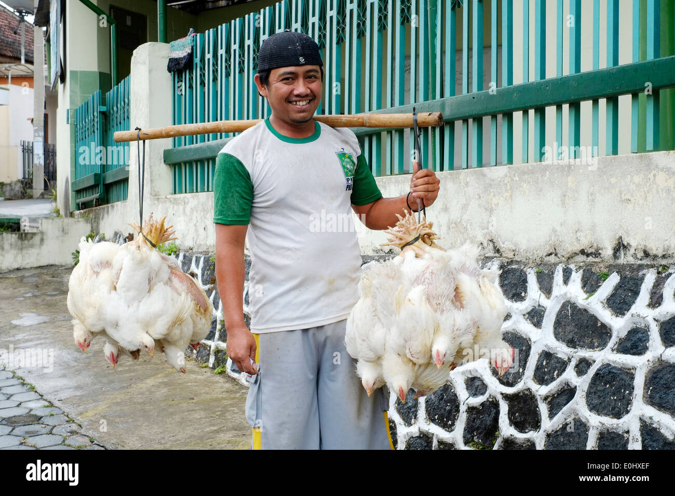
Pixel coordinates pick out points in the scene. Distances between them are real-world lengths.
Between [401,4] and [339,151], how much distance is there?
2183mm

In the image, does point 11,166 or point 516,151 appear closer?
point 516,151

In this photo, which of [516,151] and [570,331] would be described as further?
[516,151]

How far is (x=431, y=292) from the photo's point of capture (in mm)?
2350

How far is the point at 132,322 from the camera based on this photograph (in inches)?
115

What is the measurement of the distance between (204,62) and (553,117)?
4137 millimetres

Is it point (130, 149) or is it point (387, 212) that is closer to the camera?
point (387, 212)

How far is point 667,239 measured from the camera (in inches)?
120

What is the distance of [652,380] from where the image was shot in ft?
9.71

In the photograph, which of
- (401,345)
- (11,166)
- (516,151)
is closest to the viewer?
(401,345)

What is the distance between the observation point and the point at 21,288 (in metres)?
9.71

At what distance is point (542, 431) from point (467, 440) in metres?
0.52

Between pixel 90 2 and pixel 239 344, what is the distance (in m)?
10.1

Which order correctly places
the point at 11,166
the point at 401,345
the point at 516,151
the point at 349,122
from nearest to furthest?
1. the point at 401,345
2. the point at 349,122
3. the point at 516,151
4. the point at 11,166

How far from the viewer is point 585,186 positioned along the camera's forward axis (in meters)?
3.40

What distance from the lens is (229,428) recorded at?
15.7 ft

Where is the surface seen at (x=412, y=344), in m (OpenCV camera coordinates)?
(0.26, 0.34, 2.31)

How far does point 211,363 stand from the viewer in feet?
21.0

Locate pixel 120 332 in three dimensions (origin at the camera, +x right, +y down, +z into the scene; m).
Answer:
(-0.97, 0.38, 2.95)

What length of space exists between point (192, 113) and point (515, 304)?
15.7ft

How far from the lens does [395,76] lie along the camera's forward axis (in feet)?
15.2

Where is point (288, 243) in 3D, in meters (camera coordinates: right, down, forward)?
(-0.20, -0.02, 2.69)

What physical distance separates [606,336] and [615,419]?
1.29 feet
